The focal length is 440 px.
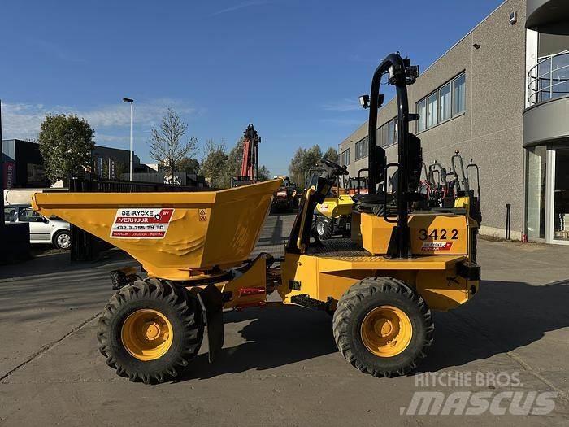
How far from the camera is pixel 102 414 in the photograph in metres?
3.53

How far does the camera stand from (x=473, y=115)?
717 inches

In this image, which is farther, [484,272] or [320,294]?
[484,272]

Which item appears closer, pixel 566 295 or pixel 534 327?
pixel 534 327

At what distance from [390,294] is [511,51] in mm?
14824

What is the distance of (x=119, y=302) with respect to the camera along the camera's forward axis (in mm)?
4203

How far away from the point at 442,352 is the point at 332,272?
1570 mm

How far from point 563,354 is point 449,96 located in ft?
61.0

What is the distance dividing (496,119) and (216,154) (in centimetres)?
3262

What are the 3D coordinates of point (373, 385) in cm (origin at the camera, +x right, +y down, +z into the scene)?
(82, 158, 400)

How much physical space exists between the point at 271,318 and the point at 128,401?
264 cm

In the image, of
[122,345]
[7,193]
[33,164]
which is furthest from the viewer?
[33,164]

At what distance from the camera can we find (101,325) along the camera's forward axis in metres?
4.17

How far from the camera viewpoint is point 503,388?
12.9 feet

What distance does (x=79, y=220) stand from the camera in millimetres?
4254

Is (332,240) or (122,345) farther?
(332,240)

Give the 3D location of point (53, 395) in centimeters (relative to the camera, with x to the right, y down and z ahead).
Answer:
(-204, 161, 384)

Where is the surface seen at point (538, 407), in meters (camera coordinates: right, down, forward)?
(2.09, 1.60, 3.59)

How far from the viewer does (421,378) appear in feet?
13.7

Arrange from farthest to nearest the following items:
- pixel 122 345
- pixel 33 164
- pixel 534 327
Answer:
pixel 33 164 → pixel 534 327 → pixel 122 345

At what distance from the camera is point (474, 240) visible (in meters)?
4.92

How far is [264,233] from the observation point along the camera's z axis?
18062 mm

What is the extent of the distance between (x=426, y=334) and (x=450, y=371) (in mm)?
530
